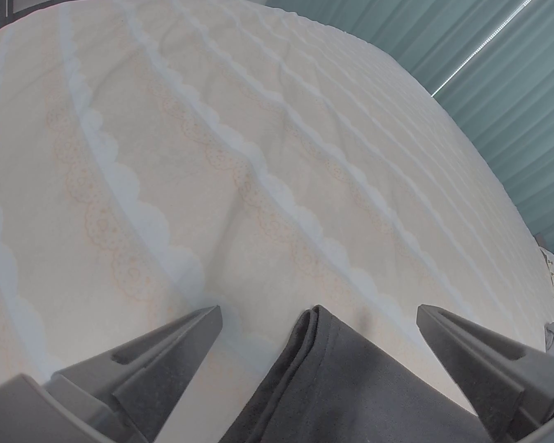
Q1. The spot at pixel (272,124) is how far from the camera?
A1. 17 centimetres

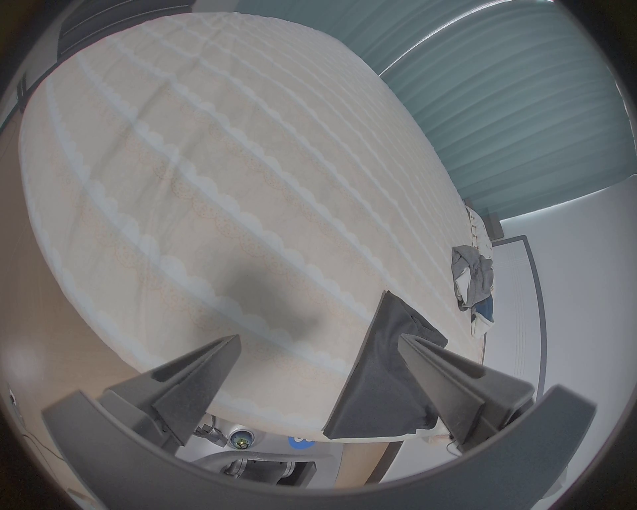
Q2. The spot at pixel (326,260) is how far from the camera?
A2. 21 centimetres

